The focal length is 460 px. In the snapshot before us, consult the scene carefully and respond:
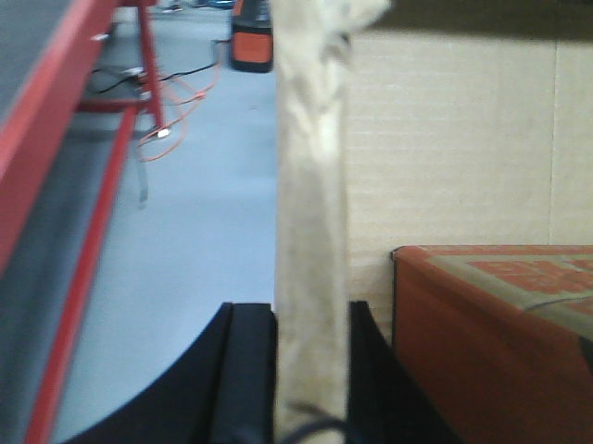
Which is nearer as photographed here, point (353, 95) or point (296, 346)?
point (296, 346)

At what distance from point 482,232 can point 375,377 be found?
0.693 feet

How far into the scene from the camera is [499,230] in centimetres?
26.8

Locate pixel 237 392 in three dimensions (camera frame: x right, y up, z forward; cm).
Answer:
(-0.8, -3.3, 7.9)

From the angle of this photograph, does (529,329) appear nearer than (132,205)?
Yes

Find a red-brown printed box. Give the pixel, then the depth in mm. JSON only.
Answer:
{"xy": [491, 325], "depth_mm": 198}

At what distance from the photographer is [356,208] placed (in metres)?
0.258

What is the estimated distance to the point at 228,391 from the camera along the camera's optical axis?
8.0cm

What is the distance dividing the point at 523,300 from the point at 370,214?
90mm

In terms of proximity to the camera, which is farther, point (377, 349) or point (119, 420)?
point (377, 349)

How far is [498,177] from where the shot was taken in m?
0.267

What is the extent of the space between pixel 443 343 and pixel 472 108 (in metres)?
0.131

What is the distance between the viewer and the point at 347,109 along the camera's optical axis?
0.257 meters

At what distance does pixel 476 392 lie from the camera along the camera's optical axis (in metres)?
0.218

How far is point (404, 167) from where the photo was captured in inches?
10.20

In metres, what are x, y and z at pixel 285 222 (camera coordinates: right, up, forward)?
(0.000, -0.004, 0.082)

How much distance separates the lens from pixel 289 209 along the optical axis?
82 millimetres

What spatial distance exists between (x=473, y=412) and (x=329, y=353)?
181 millimetres
